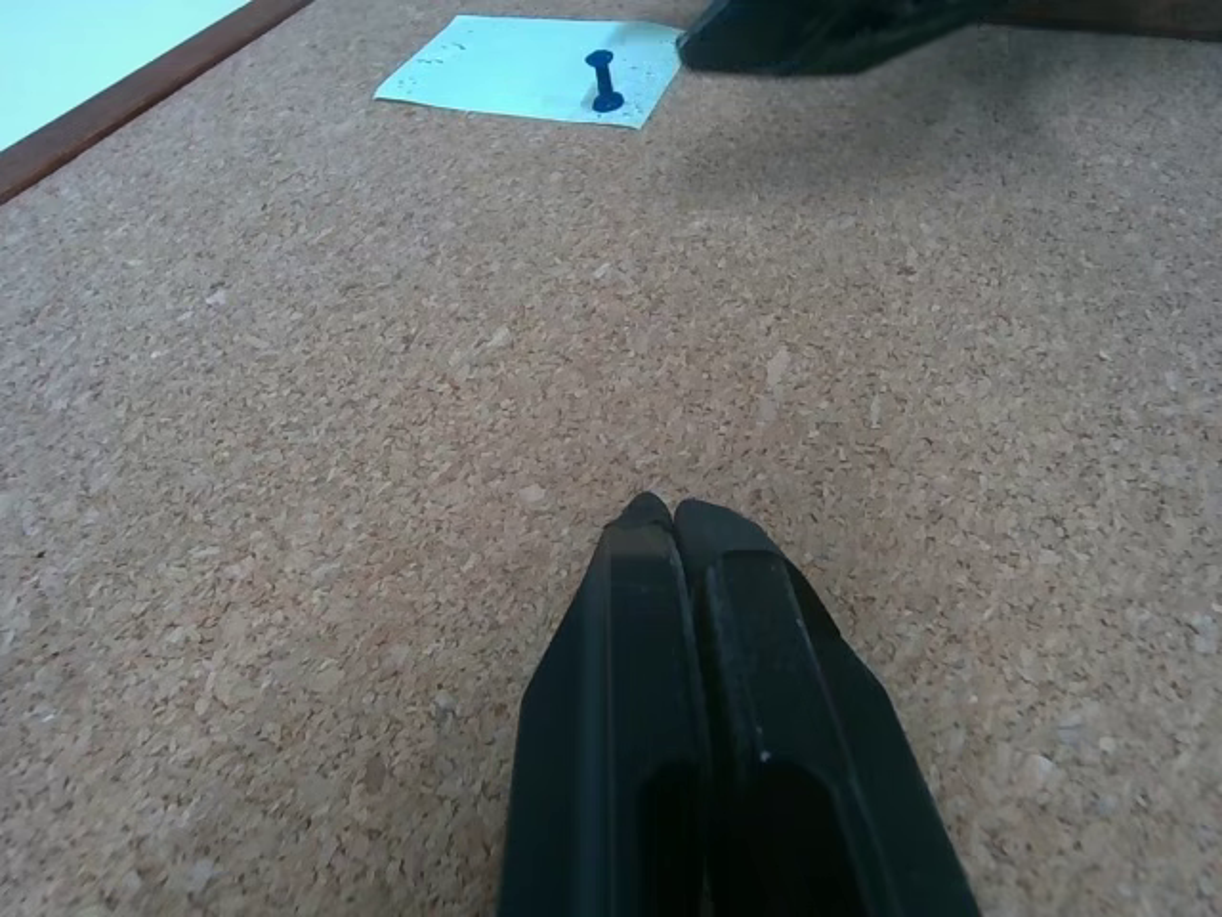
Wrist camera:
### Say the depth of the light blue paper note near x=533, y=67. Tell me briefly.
Somewhere near 0.202 metres.

